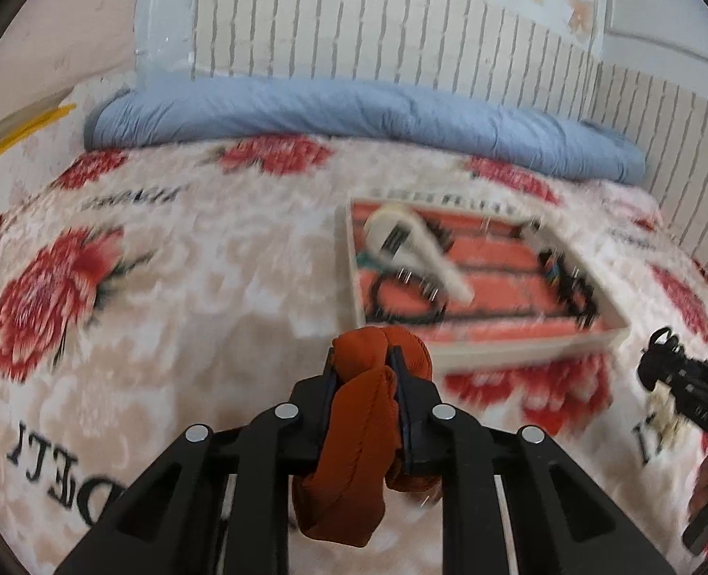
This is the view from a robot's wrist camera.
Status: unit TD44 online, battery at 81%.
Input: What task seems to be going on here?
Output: Putting small accessories into a tray
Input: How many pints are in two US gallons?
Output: 16 pints
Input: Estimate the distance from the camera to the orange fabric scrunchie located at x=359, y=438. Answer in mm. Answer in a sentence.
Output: The camera is 69 millimeters from the orange fabric scrunchie located at x=359, y=438.
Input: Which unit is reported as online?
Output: The unit reported as online is TD44.
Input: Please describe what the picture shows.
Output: A black gripper holds a piece of rust-orange fabric over a floral bedsheet, with a shallow tray of small items and a long blue cushion behind it.
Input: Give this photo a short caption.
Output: Gripper holding orange fabric above a bed
